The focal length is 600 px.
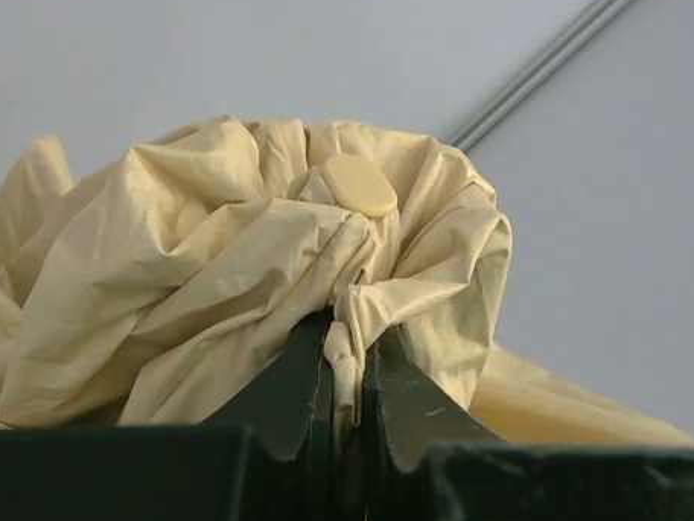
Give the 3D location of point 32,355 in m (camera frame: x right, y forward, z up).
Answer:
(-0.070, 0.131, -0.021)

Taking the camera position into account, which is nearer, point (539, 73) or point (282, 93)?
point (282, 93)

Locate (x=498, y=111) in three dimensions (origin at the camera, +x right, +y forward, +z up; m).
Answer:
(0.235, 0.918, 0.230)

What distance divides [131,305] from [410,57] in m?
0.678

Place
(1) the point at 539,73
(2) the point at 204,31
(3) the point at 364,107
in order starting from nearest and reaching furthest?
(2) the point at 204,31 → (3) the point at 364,107 → (1) the point at 539,73

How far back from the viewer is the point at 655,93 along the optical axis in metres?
0.801

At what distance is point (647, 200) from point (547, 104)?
20.9 centimetres

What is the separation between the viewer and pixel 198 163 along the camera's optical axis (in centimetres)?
14.0

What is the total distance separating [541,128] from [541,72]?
0.287 ft

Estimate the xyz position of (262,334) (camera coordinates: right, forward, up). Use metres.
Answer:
(-0.017, 0.119, -0.015)

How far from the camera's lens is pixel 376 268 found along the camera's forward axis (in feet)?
0.431

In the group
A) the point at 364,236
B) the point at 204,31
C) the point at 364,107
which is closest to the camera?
the point at 364,236

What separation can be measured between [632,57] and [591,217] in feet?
0.771

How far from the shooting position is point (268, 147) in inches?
6.09

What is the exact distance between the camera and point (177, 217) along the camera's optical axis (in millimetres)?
140

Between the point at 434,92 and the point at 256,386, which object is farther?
the point at 434,92

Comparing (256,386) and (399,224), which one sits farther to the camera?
(399,224)

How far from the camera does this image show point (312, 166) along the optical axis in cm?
15.8

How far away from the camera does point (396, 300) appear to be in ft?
0.388

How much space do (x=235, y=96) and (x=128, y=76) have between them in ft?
0.399

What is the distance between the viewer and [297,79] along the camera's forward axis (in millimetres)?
677

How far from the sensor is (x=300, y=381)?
0.095 meters

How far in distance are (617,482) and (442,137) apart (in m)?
0.919
